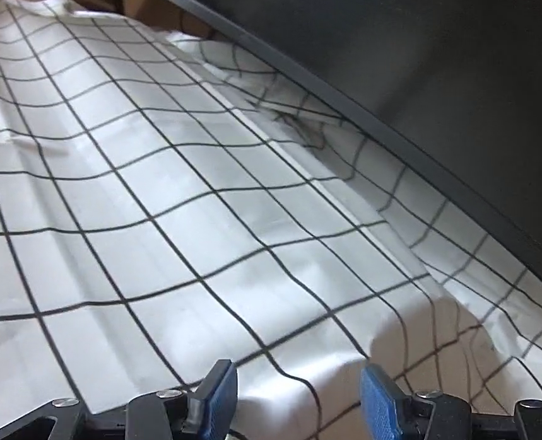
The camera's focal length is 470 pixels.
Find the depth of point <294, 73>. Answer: about 16.4 inches
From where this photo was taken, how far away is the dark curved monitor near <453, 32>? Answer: about 13.1 inches
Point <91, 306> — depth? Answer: about 6.9 inches
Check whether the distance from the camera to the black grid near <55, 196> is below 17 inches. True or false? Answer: true
